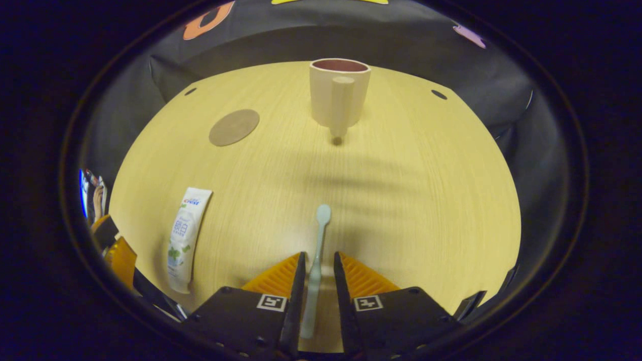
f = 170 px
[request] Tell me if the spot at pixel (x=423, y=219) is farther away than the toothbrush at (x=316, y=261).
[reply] Yep
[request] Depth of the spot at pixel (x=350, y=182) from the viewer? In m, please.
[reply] Roughly 0.180 metres
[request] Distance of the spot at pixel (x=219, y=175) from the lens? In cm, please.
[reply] Roughly 18.4 centimetres
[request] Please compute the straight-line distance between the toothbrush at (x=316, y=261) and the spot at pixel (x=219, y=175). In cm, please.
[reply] Roughly 16.6 centimetres
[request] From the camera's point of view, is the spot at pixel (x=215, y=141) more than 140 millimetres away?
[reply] Yep
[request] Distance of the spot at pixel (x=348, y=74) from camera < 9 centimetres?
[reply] Nope
